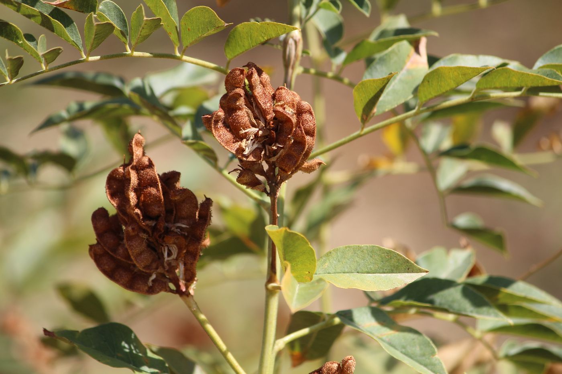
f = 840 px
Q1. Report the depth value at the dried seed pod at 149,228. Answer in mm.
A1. Approximately 217 millimetres.

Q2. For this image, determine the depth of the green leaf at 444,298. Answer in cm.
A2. Approximately 24.2 centimetres.

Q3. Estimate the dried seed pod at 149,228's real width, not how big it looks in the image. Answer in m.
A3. Approximately 0.030 metres.

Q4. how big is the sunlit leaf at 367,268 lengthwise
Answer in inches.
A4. Approximately 1.1 inches.

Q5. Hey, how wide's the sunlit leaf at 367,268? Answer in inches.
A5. Approximately 0.4 inches.

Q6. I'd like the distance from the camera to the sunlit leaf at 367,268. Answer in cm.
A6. Approximately 21.3 centimetres.

